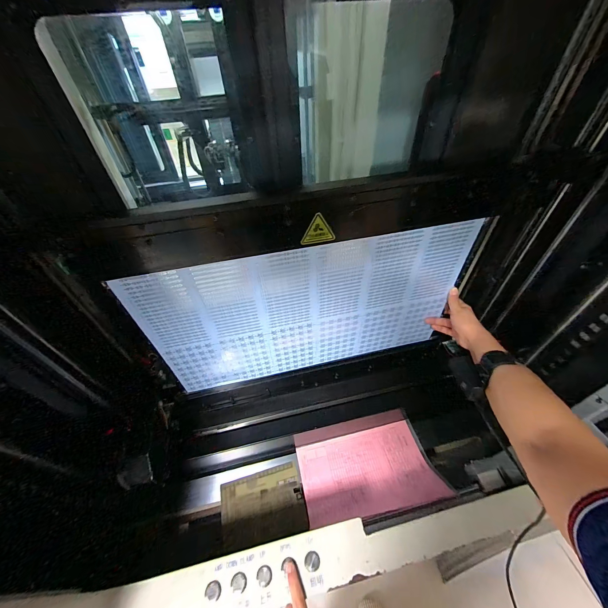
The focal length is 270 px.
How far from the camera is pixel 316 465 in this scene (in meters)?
0.65

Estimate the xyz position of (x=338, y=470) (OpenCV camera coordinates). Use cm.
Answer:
(8.4, 40.0, 64.2)

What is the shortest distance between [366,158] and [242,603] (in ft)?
3.28

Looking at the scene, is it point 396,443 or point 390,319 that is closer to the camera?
point 390,319

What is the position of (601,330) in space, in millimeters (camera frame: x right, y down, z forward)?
(540, 49, 484)

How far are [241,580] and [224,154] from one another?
4.955 ft

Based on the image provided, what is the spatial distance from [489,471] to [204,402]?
63.5cm

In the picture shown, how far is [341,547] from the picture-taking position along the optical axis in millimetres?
445

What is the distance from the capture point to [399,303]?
0.56 meters

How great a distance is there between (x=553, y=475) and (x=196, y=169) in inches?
67.20

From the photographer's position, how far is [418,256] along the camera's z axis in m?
0.49

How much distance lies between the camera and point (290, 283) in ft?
1.55

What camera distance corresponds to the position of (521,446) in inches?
13.13

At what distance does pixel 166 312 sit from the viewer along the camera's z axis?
45.0cm

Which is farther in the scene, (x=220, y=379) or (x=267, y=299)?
(x=220, y=379)

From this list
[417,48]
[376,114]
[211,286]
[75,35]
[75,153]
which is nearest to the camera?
[211,286]

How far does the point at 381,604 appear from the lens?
0.92m

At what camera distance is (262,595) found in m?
0.41

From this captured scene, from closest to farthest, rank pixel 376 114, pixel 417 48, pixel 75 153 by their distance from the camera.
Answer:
1. pixel 75 153
2. pixel 417 48
3. pixel 376 114

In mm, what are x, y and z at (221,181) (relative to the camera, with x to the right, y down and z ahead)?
(-435, -649, 1410)

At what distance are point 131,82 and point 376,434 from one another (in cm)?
189.4

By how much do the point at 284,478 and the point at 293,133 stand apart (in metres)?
0.77

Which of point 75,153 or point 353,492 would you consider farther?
point 353,492
